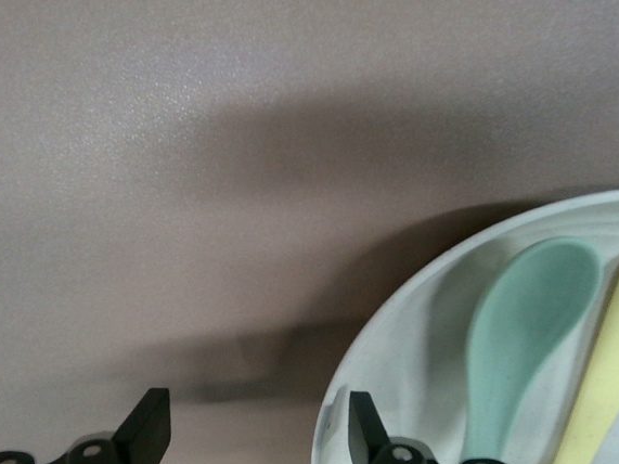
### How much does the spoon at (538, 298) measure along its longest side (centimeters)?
7.3

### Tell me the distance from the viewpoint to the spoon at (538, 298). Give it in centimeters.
14.2

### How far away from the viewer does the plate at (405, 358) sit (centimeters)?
15.7

